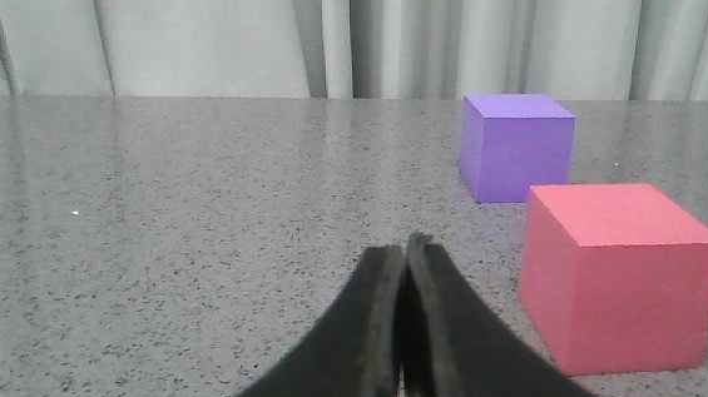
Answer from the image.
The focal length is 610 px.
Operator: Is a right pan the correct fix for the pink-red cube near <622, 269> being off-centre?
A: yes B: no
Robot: A: yes
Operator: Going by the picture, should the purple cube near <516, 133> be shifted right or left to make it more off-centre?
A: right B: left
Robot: A: right
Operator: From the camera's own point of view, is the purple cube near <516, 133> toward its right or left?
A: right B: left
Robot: A: right
